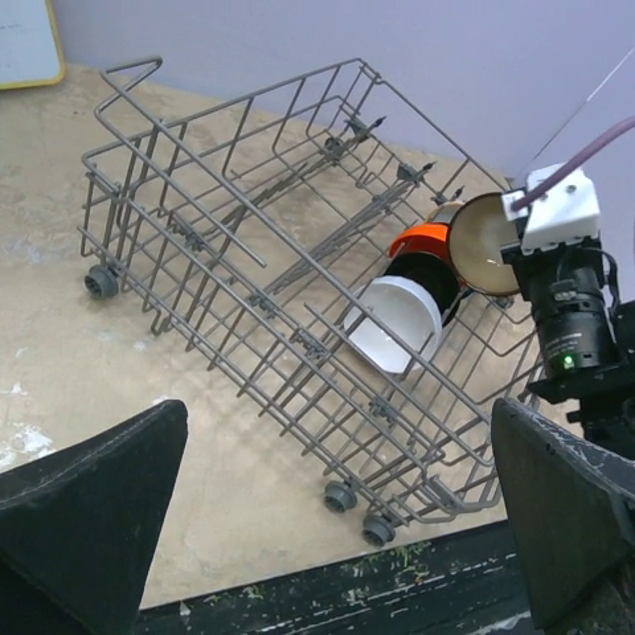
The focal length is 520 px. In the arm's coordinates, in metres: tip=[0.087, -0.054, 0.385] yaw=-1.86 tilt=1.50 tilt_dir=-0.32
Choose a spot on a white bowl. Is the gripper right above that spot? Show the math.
White bowl: at (400, 303)
Going straight down, the gripper lands at: (140, 609)
Gap right in the picture ≈ 0.190 m
Gap up in the picture ≈ 0.308 m
Picture right, in the arm's axes = (cos(yaw), sin(yaw)) = (cos(-1.86), sin(-1.86)) = (-0.285, -0.958)
Picture up, in the arm's axes = (-sin(yaw), cos(yaw)) = (0.958, -0.285)
Move = gap right × picture right + gap up × picture up = 0.190 × (-0.285, -0.958) + 0.308 × (0.958, -0.285) = (0.241, -0.270) m
Goal = tip + move = (0.087, -0.054) + (0.241, -0.270) = (0.328, -0.324) m
Length of the move = √(0.241² + (-0.270)²) = 0.362 m
Lined up (within 0.02 m)? 0.362 ≥ 0.02, so no
